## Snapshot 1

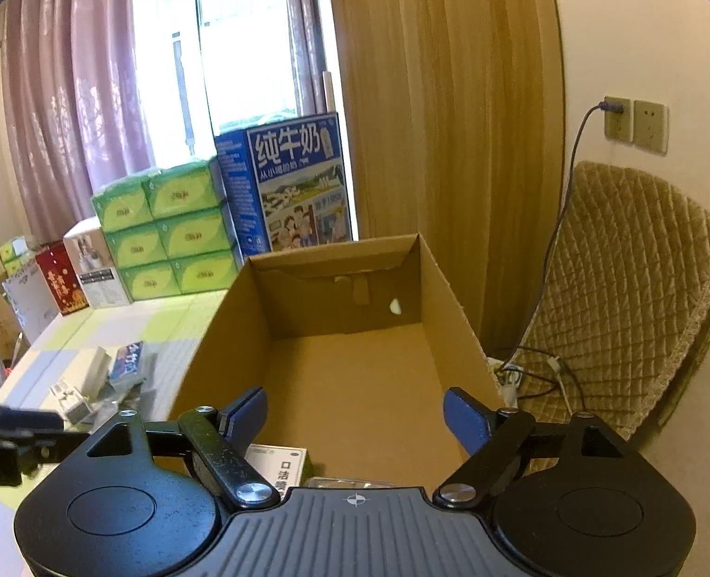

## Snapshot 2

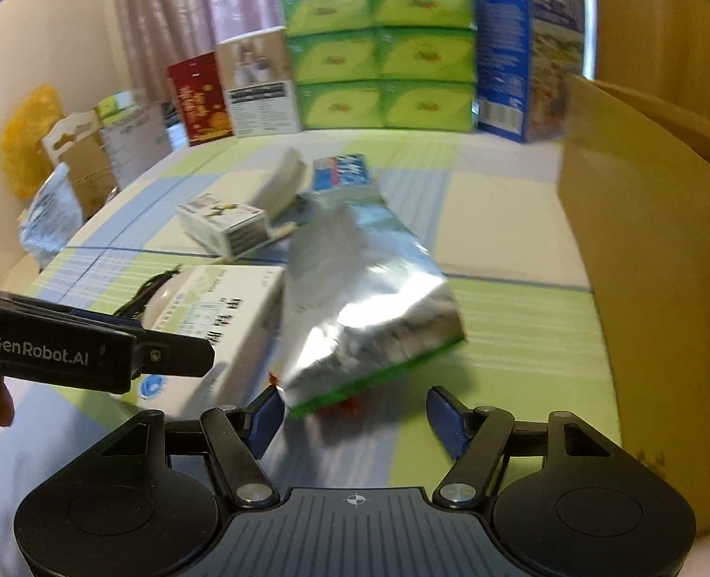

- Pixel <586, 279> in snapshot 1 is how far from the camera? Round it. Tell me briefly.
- Around 58 cm.
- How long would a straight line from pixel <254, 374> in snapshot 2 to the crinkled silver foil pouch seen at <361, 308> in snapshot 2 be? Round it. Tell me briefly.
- Roughly 8 cm in a straight line.
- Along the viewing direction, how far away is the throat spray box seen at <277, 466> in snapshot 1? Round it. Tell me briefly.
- 24 cm from the camera.
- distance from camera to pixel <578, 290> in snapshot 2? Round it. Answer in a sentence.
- Pixel <578, 290> in snapshot 2 sits about 21 cm away.
